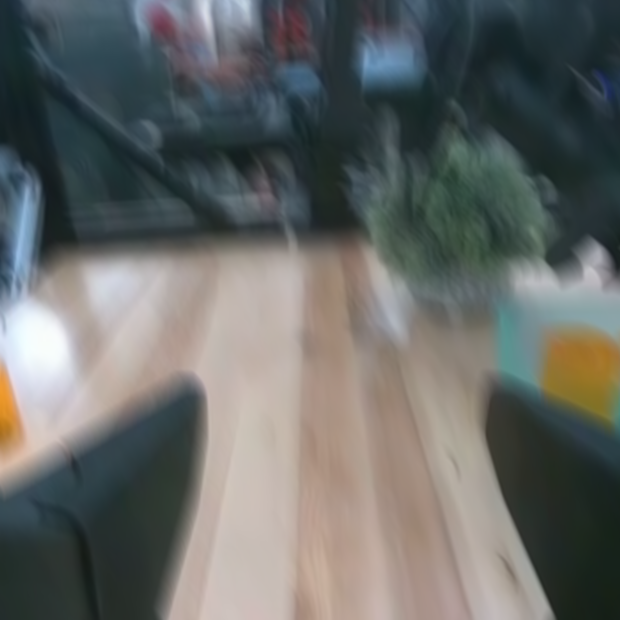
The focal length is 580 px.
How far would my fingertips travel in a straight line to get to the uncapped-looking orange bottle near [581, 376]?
About 9.8 inches straight-line.
